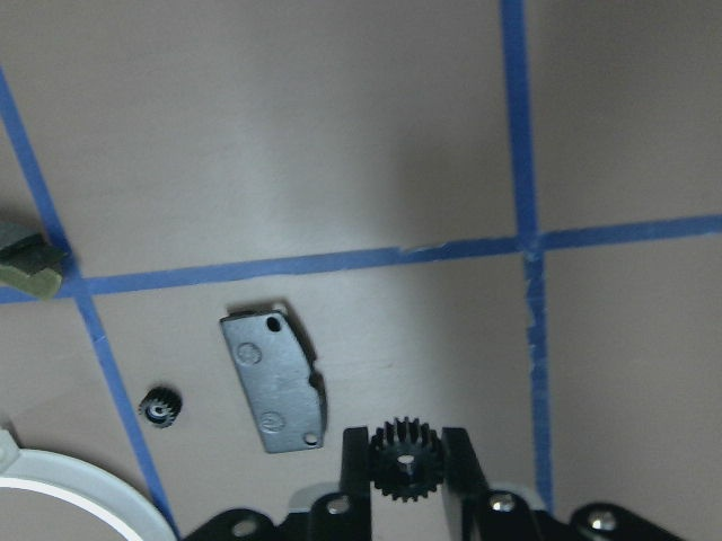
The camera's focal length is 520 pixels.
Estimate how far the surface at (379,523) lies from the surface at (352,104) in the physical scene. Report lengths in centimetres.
~18.3 cm
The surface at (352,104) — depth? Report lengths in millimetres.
~238 mm
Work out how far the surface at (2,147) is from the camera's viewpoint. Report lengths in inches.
~10.2 in
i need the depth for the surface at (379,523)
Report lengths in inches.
~4.2 in
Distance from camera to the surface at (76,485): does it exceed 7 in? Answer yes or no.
yes
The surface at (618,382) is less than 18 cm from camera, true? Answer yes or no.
no
